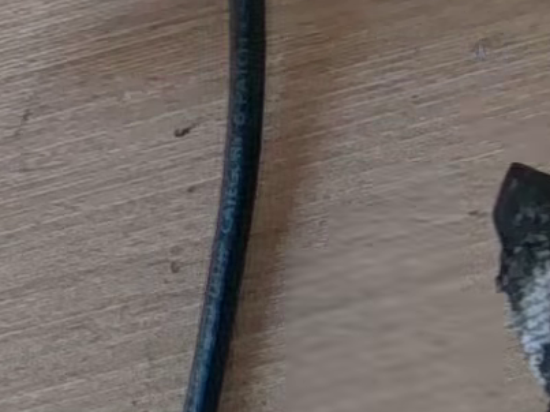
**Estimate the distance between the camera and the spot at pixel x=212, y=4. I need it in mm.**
131 mm

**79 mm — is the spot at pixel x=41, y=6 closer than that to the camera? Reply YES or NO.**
NO

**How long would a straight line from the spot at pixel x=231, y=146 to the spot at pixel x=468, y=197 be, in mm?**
37 mm

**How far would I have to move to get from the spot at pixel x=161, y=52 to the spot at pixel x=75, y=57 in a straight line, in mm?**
13 mm

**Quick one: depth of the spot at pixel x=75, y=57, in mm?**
129 mm

